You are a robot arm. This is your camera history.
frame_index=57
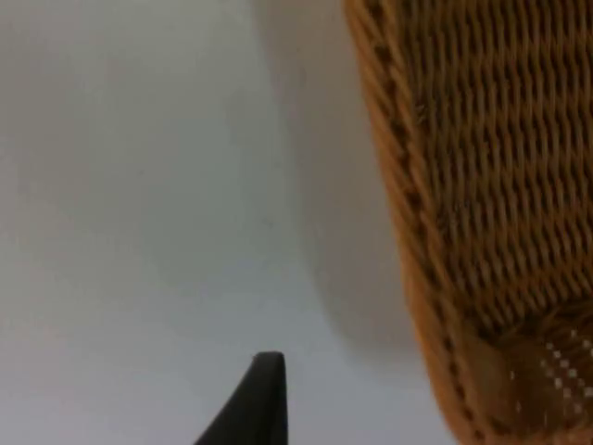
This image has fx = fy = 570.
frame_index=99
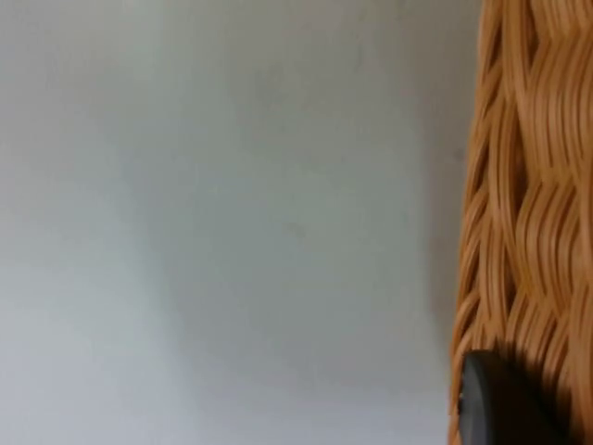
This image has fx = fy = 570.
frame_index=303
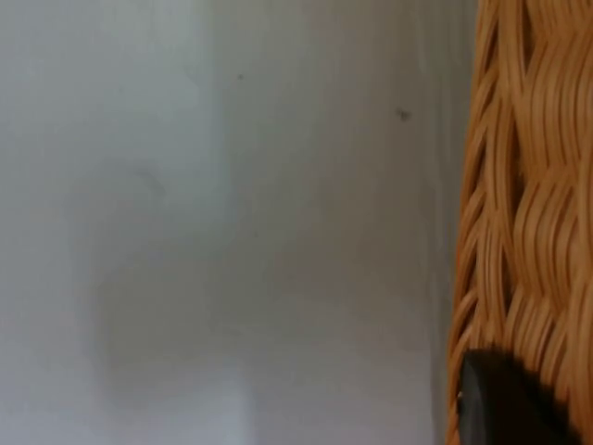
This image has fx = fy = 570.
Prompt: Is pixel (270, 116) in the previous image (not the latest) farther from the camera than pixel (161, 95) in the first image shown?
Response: no

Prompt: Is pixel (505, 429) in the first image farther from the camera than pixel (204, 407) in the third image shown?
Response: yes

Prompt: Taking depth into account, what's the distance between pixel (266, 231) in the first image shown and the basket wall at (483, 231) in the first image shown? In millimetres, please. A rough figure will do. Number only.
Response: 94

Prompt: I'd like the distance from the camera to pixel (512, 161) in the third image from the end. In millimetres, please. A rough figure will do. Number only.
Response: 248

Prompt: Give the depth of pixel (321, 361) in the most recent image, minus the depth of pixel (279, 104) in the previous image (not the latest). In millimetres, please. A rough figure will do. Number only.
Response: -38

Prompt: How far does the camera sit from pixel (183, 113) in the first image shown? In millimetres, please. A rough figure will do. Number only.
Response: 237

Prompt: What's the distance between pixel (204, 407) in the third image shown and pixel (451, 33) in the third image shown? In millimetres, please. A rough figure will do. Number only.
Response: 109

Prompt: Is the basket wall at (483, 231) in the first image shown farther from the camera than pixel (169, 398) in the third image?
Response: yes

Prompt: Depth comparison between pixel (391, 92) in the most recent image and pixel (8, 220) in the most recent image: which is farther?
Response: pixel (391, 92) in the most recent image

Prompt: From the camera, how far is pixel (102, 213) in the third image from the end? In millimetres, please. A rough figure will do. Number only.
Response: 234

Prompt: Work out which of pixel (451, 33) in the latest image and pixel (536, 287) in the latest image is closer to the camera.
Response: pixel (536, 287) in the latest image

